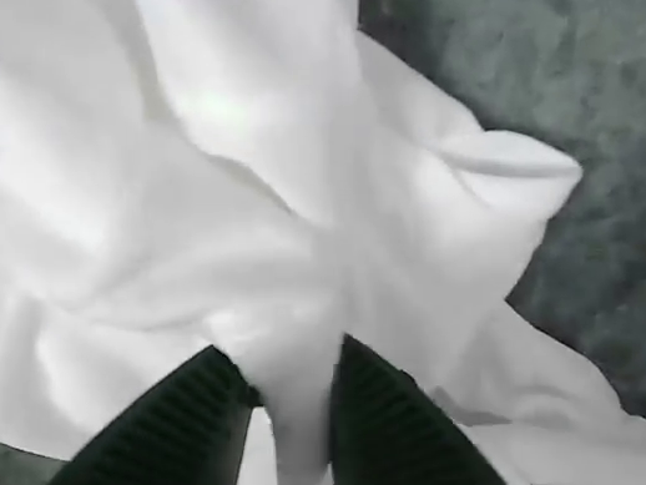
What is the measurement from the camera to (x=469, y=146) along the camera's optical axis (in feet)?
0.41

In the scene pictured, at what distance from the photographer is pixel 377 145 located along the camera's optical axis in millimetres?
124

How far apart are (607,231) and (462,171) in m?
0.05

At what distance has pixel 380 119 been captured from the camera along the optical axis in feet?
0.40

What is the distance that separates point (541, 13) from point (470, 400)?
9.6cm

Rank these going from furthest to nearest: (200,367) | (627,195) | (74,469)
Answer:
(627,195)
(200,367)
(74,469)

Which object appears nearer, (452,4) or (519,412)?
(452,4)

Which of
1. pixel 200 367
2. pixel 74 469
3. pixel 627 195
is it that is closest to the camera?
pixel 74 469

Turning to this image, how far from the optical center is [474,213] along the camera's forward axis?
129 millimetres

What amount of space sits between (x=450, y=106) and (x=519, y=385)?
0.08 metres

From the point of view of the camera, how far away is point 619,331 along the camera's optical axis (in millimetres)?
157

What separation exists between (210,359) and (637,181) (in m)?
0.11

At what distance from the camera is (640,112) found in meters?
0.13

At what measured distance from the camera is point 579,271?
0.490 feet

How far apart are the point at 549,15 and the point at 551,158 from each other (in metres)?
0.03

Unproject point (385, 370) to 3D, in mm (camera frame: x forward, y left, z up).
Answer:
(114, -13, -26)

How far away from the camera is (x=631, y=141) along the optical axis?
0.430 feet

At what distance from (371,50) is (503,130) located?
3.6cm

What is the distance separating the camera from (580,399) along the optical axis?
15.0 cm

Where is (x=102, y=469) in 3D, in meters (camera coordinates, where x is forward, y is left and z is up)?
(0.084, 0.033, -0.034)

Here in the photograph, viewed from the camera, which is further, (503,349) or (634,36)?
(503,349)

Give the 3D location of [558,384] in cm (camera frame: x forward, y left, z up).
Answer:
(15.0, -6.3, -3.8)

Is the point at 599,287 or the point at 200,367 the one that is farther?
the point at 599,287
